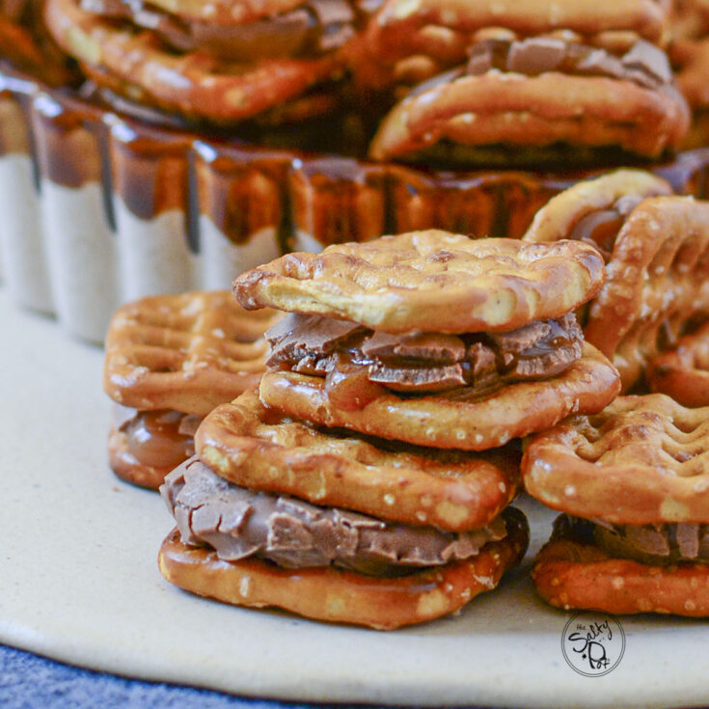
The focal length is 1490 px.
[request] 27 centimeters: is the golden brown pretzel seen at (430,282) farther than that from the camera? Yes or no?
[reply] no
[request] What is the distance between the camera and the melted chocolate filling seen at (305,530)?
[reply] about 12.6 centimeters
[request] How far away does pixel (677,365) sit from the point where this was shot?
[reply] about 15.2 centimeters
